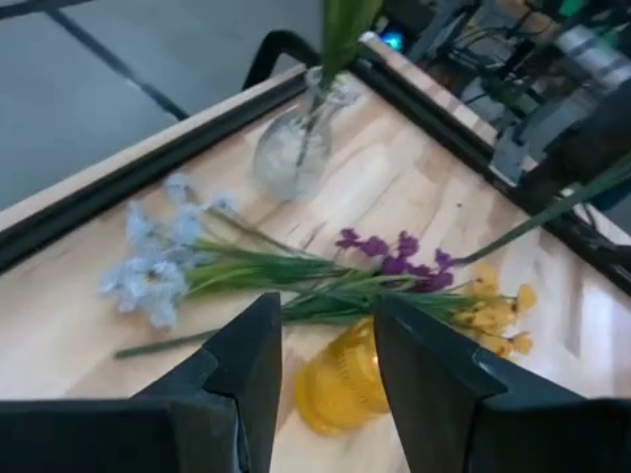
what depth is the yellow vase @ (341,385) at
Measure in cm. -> Approximately 27.0 cm.
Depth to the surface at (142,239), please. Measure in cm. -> Approximately 30.4 cm.
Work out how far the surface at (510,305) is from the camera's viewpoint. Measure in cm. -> Approximately 43.5 cm.
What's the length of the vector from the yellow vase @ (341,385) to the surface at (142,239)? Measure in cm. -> Approximately 17.3 cm.
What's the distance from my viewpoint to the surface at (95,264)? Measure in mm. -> Approximately 313 mm.
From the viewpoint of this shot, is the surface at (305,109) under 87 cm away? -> Yes.
